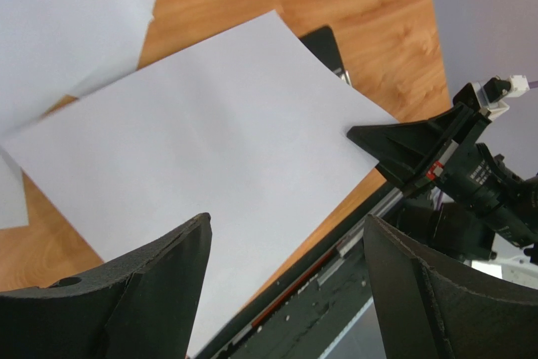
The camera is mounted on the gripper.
[request] Compute the distance from the fingertips to the pulled sheet @ column 189, row 150. [cm]
[reply] The gap is 21.4 centimeters.
